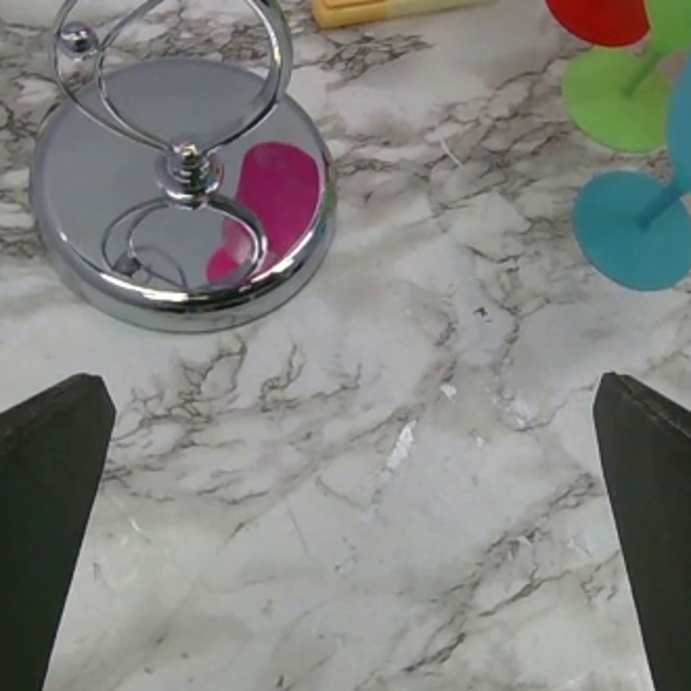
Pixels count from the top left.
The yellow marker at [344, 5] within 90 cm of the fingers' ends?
Yes
